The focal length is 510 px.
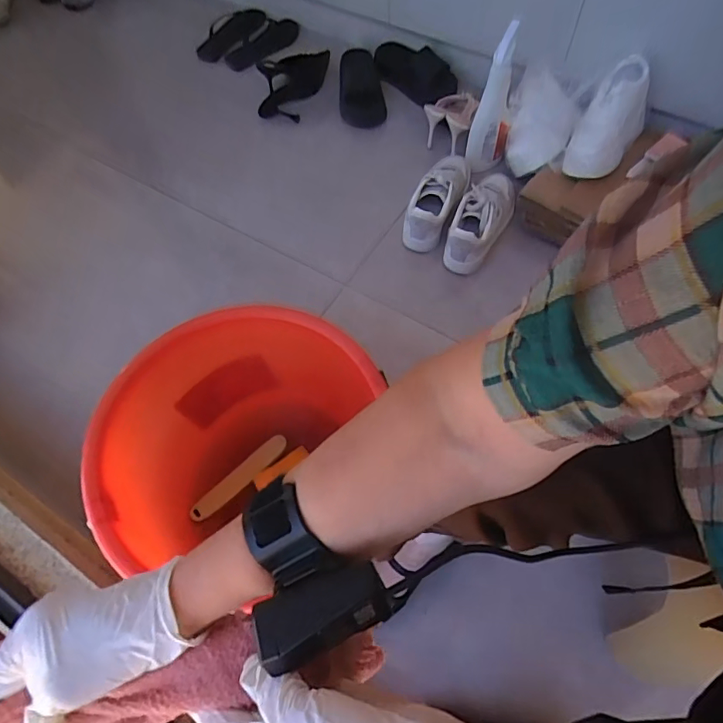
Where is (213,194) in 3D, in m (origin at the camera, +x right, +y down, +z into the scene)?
(-0.331, -0.373, 1.128)

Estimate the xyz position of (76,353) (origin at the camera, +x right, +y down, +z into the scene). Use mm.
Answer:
(-560, -15, 992)

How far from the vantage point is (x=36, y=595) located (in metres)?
0.600

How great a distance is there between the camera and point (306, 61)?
1.194m

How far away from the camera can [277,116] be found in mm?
1177

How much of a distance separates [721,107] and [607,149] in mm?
433

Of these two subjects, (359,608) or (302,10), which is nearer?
(359,608)

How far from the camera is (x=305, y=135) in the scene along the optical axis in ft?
3.795

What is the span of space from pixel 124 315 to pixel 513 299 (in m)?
0.756

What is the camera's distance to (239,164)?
3.690 ft

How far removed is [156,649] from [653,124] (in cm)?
115.9

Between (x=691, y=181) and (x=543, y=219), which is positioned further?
(x=543, y=219)

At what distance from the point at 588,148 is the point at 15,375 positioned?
3.728 ft

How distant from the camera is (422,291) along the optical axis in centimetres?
95.9

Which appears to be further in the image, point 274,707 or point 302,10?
point 302,10

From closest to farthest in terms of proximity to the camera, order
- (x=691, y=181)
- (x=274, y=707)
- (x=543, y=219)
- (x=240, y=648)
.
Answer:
(x=691, y=181), (x=274, y=707), (x=240, y=648), (x=543, y=219)

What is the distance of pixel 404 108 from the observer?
1.149 metres

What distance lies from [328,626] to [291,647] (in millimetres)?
21

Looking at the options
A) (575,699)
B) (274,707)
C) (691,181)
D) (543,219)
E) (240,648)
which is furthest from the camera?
(543,219)

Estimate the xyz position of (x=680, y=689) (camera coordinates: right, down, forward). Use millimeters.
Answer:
(413, 423, 651)

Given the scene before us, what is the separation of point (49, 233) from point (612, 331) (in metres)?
1.249

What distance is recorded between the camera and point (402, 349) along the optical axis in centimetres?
99.6

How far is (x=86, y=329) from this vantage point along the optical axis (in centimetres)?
98.9
